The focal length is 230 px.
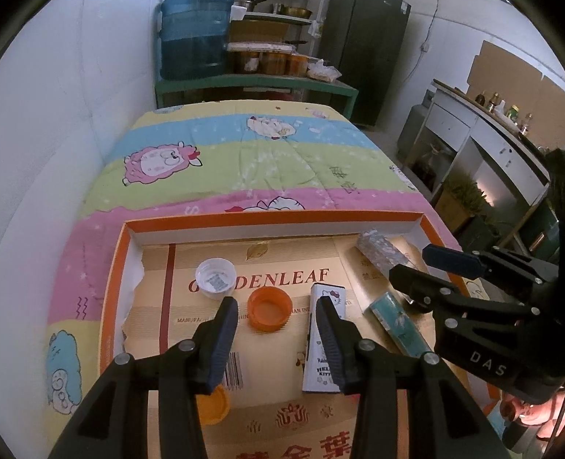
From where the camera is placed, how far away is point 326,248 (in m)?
0.203

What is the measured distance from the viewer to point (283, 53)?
693 mm

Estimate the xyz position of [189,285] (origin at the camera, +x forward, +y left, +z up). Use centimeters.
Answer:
(15.7, 7.1, -4.2)

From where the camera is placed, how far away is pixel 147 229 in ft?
0.532

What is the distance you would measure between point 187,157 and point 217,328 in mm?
262

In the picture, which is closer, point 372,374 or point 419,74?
point 372,374

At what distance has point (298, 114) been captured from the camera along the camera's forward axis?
0.451 m

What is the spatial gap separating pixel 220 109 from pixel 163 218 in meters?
0.366

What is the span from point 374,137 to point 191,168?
2.019m

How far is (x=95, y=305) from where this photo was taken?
12.9 centimetres

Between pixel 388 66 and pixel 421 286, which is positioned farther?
pixel 388 66

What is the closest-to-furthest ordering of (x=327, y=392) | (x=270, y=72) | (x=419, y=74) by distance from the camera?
1. (x=327, y=392)
2. (x=270, y=72)
3. (x=419, y=74)

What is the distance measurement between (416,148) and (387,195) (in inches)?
50.18

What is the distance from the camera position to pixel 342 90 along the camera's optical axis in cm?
78.8

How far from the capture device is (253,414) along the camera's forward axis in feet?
0.338

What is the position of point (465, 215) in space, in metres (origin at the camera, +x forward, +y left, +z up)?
(0.919, -0.997, 0.096)

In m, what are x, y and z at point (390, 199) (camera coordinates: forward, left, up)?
(0.282, -0.148, 0.043)

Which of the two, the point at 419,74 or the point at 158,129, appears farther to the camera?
the point at 419,74

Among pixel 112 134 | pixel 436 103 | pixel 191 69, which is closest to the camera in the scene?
pixel 112 134

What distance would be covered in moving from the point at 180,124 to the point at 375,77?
197.7cm

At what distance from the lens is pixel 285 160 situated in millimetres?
300

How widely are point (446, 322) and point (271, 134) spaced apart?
1.167ft

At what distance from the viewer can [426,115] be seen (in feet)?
3.472
